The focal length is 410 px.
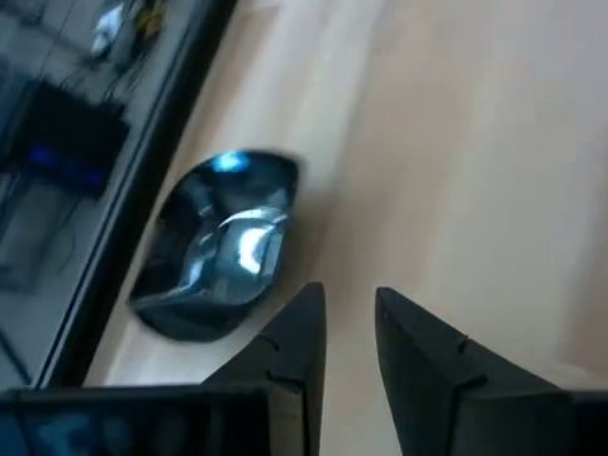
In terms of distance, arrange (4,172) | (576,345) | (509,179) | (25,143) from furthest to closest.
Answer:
(4,172), (25,143), (509,179), (576,345)

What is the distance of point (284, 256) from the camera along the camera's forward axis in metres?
0.176

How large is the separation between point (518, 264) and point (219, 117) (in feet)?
0.608

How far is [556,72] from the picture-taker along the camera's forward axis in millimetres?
129

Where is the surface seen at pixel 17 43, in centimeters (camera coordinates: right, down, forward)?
(-200.8, -129.1, 291.3)

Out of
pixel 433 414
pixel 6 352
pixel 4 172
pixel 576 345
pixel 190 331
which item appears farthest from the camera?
pixel 6 352

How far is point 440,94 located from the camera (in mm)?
154

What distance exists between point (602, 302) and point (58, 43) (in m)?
3.748

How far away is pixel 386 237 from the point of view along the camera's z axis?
0.148 m

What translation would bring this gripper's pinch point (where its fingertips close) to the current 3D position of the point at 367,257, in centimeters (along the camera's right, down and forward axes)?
(1.0, -0.9, 4.1)

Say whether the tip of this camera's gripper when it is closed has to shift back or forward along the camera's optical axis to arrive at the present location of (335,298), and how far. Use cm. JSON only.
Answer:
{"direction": "forward", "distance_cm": 4.4}

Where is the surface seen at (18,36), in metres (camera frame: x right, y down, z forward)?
(-2.001, -1.346, 2.916)

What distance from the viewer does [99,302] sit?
0.245 m

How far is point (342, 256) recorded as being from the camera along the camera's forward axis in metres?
0.157

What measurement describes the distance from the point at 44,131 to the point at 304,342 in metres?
2.477

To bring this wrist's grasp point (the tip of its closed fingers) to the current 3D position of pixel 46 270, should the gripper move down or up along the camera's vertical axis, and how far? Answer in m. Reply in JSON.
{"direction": "down", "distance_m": 0.234}

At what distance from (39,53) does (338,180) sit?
365.2 cm

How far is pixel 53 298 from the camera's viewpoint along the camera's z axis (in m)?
2.300

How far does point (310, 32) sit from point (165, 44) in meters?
2.684

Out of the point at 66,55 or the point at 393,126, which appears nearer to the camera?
the point at 393,126

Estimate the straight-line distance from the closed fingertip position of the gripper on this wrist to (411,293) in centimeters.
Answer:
3.5

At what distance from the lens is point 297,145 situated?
19.4 cm

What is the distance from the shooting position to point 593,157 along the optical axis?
11.4 centimetres

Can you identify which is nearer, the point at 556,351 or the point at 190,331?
the point at 556,351

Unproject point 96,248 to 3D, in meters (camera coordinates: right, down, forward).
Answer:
(-0.125, 0.013, 0.251)

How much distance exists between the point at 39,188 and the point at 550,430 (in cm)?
322.9

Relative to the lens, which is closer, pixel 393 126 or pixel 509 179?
pixel 509 179
